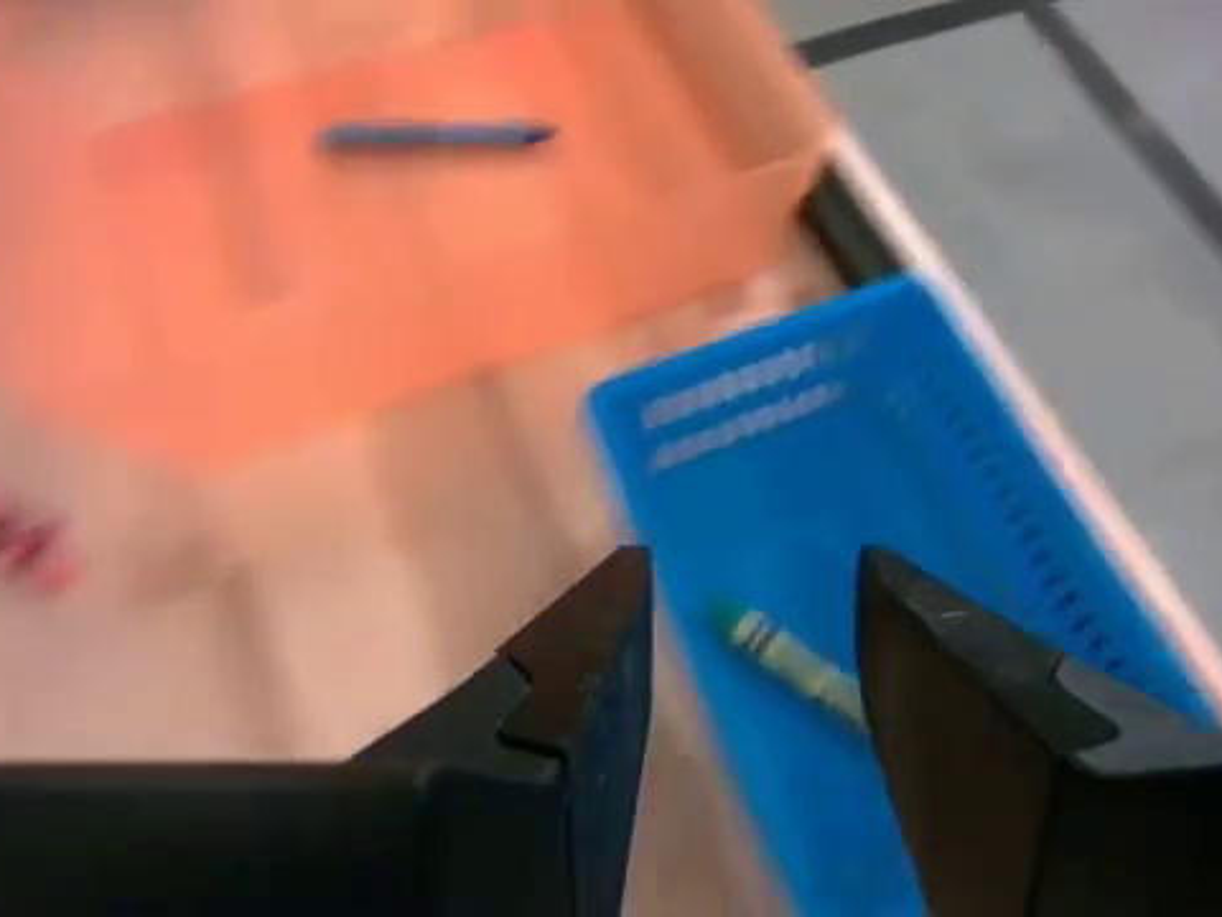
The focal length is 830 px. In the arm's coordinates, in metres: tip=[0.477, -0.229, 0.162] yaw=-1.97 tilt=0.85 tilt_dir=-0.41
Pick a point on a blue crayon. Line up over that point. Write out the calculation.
Blue crayon: at (355, 136)
Where the gripper would land: (733, 727)
Offset right in the image ~ -0.144 m
Offset up in the image ~ 0.227 m
Image right, in the arm's axes = (cos(yaw), sin(yaw)) = (cos(-1.97), sin(-1.97)) = (-0.389, -0.921)
Image up, in the arm's axes = (-sin(yaw), cos(yaw)) = (0.921, -0.389)
Move = offset right * image right + offset up * image up = -0.144 * (-0.389, -0.921) + 0.227 * (0.921, -0.389) = (0.265, 0.044) m
Target = tip + move = (0.477, -0.229) + (0.265, 0.044) = (0.742, -0.185) m
Distance to move = sqrt(0.265**2 + 0.044**2) = 0.269 m
Lined up to begin with (within 0.02 m)? 0.269 >= 0.02, so no
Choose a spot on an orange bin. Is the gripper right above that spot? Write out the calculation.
Orange bin: at (243, 281)
Where the gripper would land: (733, 727)
Offset right in the image ~ -0.175 m
Offset up in the image ~ 0.163 m
Image right, in the arm's axes = (cos(yaw), sin(yaw)) = (cos(-1.97), sin(-1.97)) = (-0.389, -0.921)
Image up, in the arm's axes = (-sin(yaw), cos(yaw)) = (0.921, -0.389)
Move = offset right * image right + offset up * image up = -0.175 * (-0.389, -0.921) + 0.163 * (0.921, -0.389) = (0.218, 0.098) m
Target = tip + move = (0.477, -0.229) + (0.218, 0.098) = (0.695, -0.131) m
Distance to move = sqrt(0.218**2 + 0.098**2) = 0.239 m
Lined up (within 0.02 m)? 0.239 >= 0.02, so no
